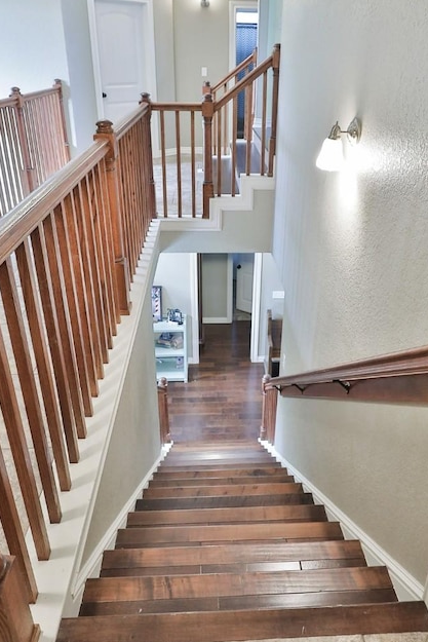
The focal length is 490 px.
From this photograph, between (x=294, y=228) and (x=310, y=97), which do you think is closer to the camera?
(x=310, y=97)

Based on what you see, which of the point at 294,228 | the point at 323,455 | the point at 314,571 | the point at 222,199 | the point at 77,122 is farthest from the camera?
the point at 77,122

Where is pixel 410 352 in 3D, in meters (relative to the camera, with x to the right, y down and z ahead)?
(0.51, 0.08, 1.26)

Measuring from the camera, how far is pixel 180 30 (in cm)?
599

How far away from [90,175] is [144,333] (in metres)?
1.35

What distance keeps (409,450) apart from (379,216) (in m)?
0.78

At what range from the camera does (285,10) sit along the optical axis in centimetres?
336

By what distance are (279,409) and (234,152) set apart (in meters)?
2.24

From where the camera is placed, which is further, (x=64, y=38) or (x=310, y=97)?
(x=64, y=38)

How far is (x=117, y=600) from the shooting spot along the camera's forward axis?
4.99 ft

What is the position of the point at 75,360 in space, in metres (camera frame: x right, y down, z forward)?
(-0.46, 0.13, 1.67)

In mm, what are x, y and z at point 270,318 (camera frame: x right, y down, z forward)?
(710, -40, 6065)

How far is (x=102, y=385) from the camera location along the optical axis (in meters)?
2.05

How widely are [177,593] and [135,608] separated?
0.14 metres

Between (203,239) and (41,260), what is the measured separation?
10.5 ft

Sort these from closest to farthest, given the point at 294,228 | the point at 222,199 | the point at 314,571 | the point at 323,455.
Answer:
the point at 314,571
the point at 323,455
the point at 294,228
the point at 222,199

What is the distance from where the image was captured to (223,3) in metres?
5.92

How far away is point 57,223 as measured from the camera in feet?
4.71

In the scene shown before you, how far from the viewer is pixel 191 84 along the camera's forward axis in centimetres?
635

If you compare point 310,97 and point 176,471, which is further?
point 176,471

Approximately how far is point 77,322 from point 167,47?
554 centimetres

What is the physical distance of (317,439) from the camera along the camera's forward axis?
289cm

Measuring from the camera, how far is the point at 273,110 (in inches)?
153
